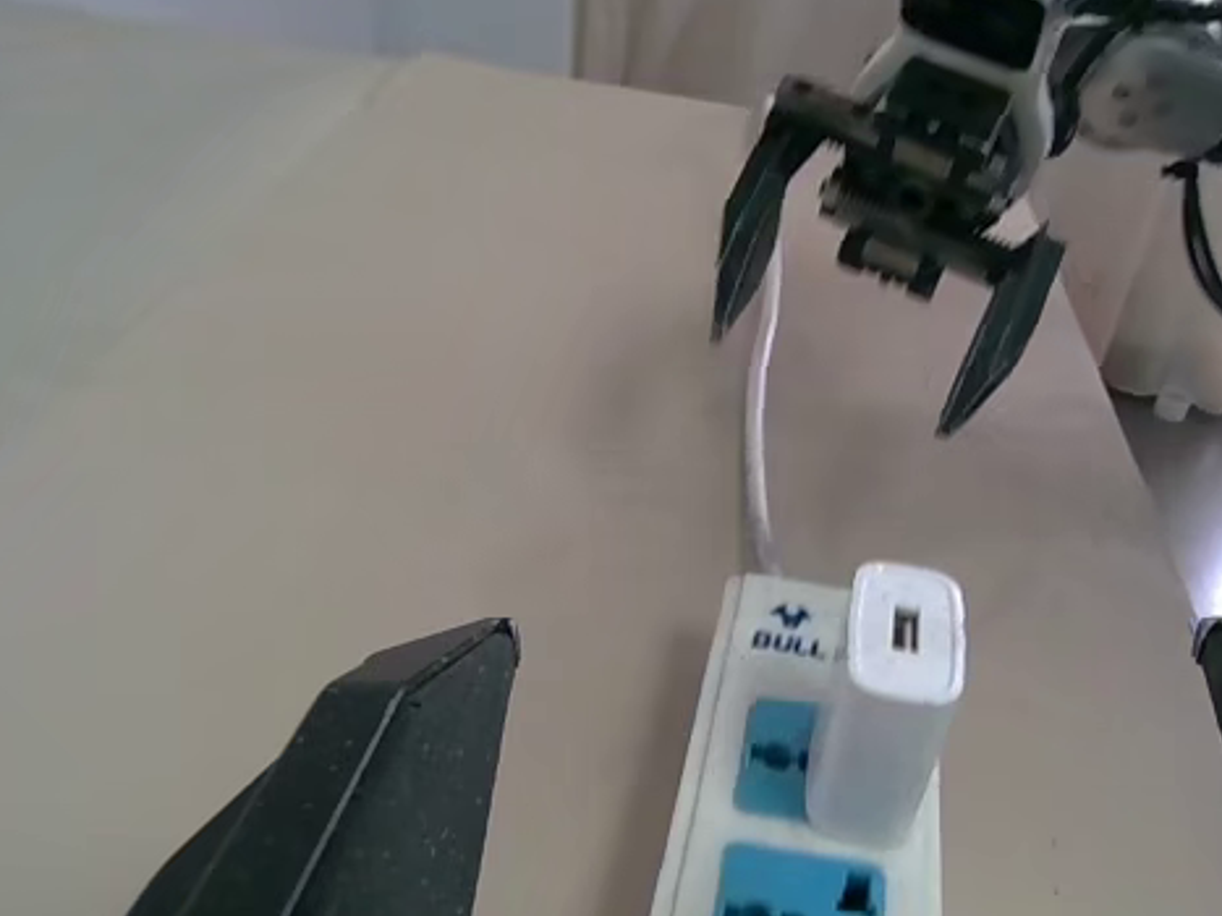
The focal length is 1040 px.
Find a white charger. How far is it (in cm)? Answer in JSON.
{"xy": [880, 731], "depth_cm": 19.5}
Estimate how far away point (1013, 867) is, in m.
0.255
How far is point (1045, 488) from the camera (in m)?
0.377
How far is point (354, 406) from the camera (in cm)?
35.6
